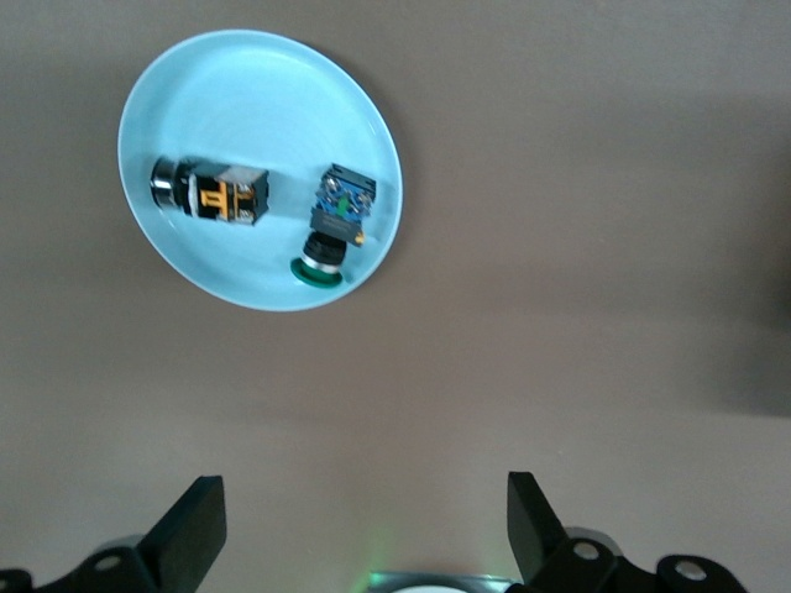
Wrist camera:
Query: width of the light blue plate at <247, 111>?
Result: 7.3 in
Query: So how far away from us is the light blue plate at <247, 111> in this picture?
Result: 12.0 in
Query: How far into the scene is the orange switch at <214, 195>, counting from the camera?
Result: 11.8 in
